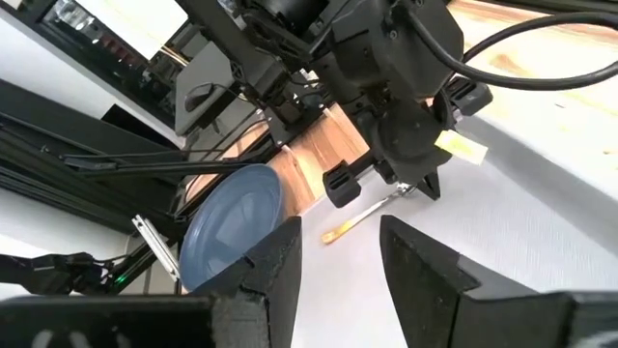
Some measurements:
TCP to the spoon located at 357,217 along tool axis: 0.276 meters
left or right the spoon located at 357,217: Right
